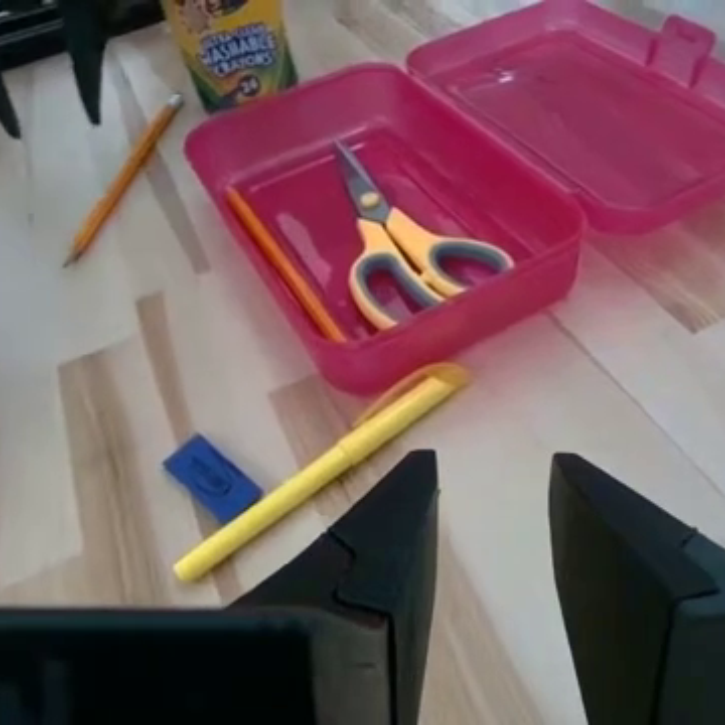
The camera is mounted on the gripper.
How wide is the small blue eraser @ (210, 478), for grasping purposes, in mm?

21 millimeters.

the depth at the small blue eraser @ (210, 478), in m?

0.260 meters.

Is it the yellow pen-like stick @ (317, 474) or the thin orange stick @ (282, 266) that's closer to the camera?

The yellow pen-like stick.

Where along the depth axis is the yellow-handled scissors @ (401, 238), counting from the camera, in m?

0.333 meters.

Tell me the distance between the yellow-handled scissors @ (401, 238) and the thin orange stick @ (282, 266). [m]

0.063 meters.

